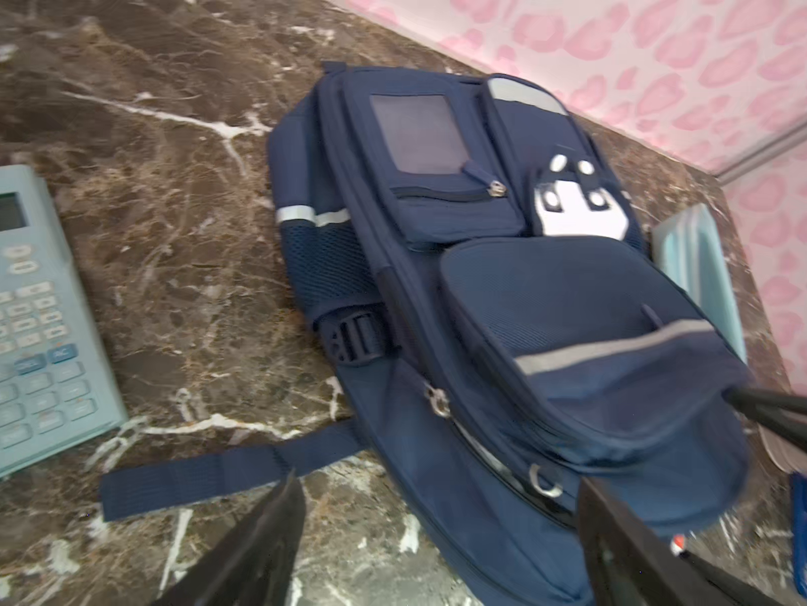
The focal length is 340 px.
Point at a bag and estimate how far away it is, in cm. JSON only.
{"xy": [532, 367], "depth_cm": 17.4}
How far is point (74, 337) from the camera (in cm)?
19.5
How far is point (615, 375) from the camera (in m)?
0.191
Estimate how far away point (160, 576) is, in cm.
19.3
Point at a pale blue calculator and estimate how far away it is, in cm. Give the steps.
Position in the image: (41, 388)
Endpoints: (46, 187), (46, 456)
Apparent span = 456 - 187 = 269 px
Actual span ~ 15.4 cm
Depth = focal length * actual span / apparent span = 340 * 15.4 / 269 = 19.5 cm
